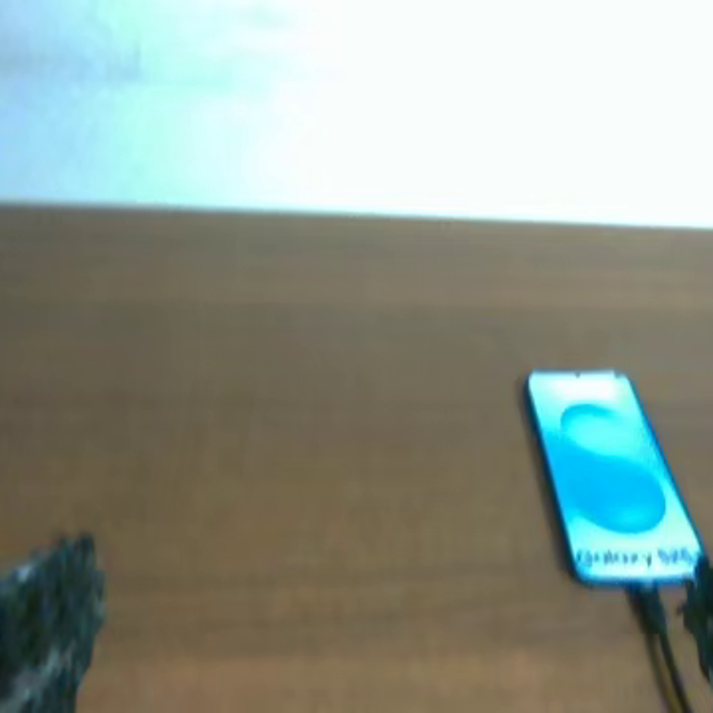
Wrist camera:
1. Depth estimate for the phone at (632, 537), please. Use centimeters. Tell me briefly.
35.0 cm or so.
2. Before grasping the phone at (632, 537), should you move the gripper right? True or false?
True
